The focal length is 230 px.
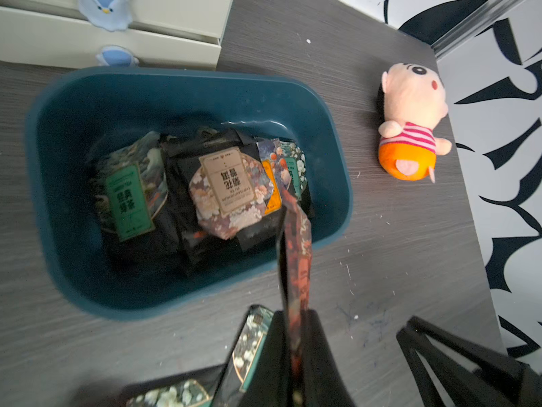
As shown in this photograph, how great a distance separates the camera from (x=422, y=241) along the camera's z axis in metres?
0.385

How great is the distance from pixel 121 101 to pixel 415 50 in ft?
2.009

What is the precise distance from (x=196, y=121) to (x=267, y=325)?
0.716 feet

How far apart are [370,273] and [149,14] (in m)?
0.364

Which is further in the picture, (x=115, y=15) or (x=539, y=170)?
(x=539, y=170)

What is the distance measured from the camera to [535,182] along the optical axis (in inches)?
16.85

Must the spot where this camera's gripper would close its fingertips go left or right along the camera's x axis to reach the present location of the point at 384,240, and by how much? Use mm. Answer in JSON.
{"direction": "right", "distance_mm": 171}

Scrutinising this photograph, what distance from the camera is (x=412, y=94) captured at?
0.319 meters

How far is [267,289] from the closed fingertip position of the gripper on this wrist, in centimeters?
16.6

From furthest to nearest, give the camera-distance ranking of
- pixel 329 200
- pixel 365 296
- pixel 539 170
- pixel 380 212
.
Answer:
pixel 539 170 > pixel 380 212 > pixel 365 296 > pixel 329 200

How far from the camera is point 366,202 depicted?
343mm

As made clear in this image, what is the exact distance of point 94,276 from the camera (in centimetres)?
17.0

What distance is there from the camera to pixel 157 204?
0.580ft

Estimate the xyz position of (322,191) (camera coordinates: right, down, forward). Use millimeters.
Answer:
(65, -15, 276)

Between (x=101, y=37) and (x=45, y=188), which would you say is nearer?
(x=45, y=188)

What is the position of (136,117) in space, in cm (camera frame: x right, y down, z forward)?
(-12.3, -7.5, 21.8)

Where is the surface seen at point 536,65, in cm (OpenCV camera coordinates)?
(54.5, -26.5, 41.4)

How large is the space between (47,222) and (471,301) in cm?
60.8

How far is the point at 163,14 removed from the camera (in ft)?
0.613

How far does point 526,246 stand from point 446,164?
23.3cm

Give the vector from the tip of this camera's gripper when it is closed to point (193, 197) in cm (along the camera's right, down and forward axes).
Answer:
(-6.9, -5.3, 9.2)

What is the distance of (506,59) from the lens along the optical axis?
45.5 centimetres

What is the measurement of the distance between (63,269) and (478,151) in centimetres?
74.2

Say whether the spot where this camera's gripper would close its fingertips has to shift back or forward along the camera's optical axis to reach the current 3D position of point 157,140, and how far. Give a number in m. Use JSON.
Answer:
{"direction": "forward", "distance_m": 0.085}

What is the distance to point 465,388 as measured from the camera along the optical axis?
0.150 metres

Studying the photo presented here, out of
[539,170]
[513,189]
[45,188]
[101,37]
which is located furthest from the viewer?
[513,189]

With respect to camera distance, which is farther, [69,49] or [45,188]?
[69,49]
